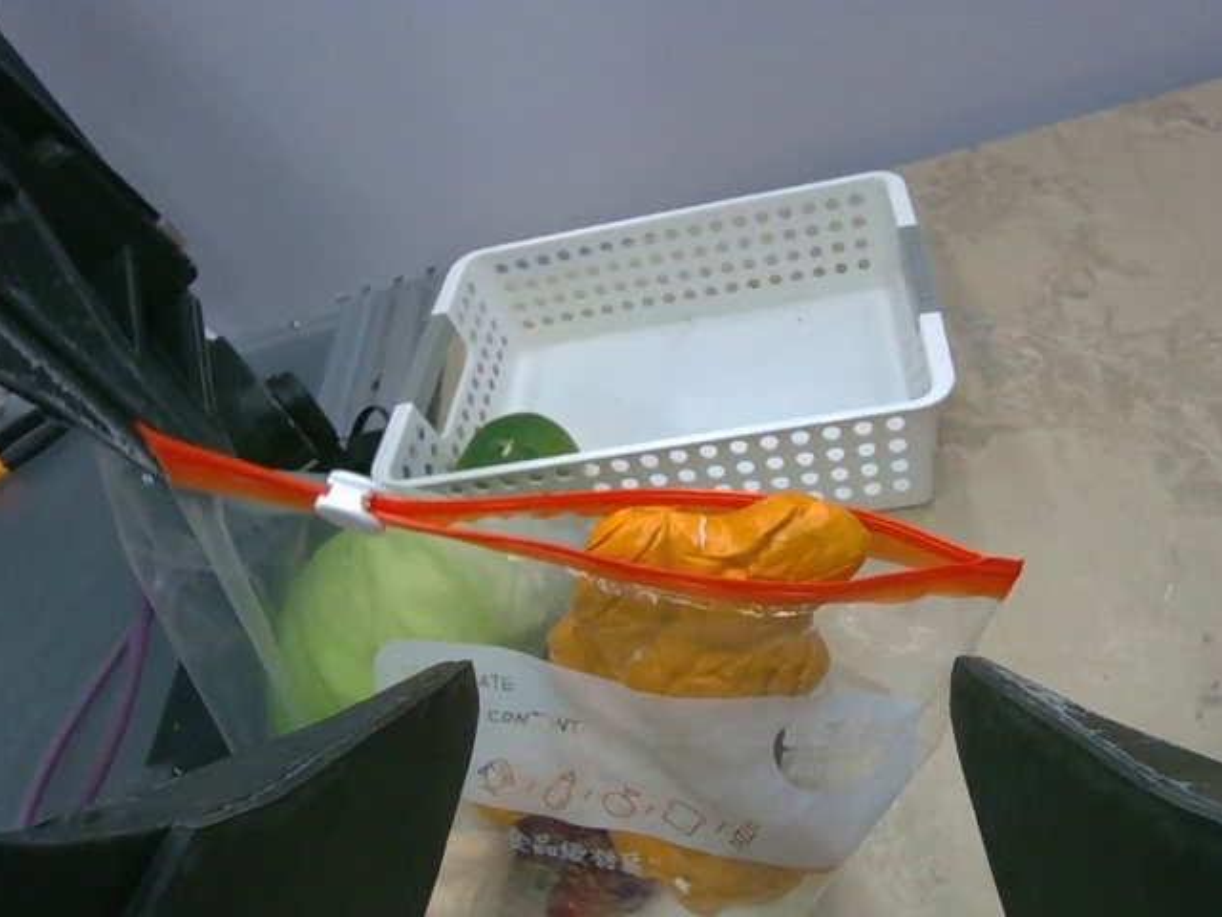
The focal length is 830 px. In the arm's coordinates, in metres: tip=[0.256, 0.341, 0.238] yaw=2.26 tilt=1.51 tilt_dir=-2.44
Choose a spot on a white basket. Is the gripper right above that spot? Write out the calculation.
White basket: pixel (720, 335)
Going straight down, the gripper lands: below the image
Offset right in the image ≈ -0.037 m
Offset up in the image ≈ 0.386 m
Image right, in the arm's axes = (cos(yaw), sin(yaw)) = (cos(2.26), sin(2.26)) = (-0.636, 0.772)
Image up, in the arm's axes = (-sin(yaw), cos(yaw)) = (-0.772, -0.636)
Move = offset right × image right + offset up × image up = -0.037 × (-0.636, 0.772) + 0.386 × (-0.772, -0.636) = (-0.274, -0.274) m
New position = tip + move = (0.256, 0.341) + (-0.274, -0.274) = (-0.018, 0.067) m
Distance to move = √((-0.274)² + (-0.274)²) = 0.387 m
Lined up (within 0.02 m)? 0.387 ≥ 0.02, so no
